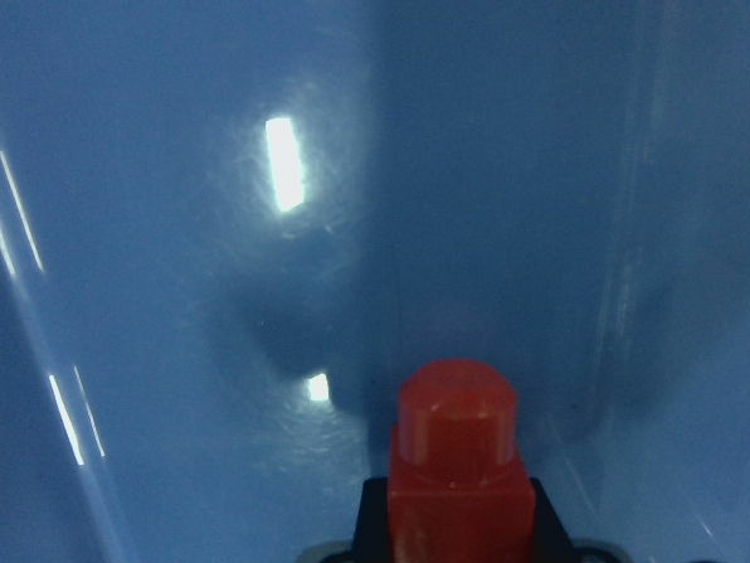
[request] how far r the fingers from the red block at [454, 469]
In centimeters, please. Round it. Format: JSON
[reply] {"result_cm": 4}
